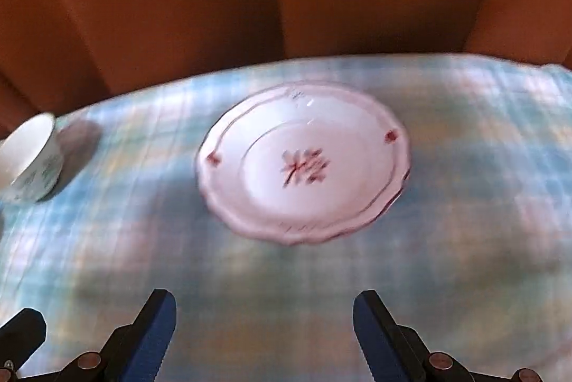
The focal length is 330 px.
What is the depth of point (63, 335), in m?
0.239
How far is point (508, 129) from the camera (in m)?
0.264
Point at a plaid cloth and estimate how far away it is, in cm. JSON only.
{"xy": [528, 242], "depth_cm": 20.1}
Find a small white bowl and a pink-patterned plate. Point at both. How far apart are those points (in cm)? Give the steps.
Small white bowl: at (35, 161), depth ≈ 28.0 cm
Pink-patterned plate: at (306, 161), depth ≈ 28.3 cm
Offset across the image ≈ 27.9 cm
Depth offset = 28.3 - 28.0 = 0.3 cm
Distance = sqrt(offset across the image^2 + depth offset^2) = sqrt(27.9^2 + 0.3^2) = 27.9 cm
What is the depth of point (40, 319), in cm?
11.4
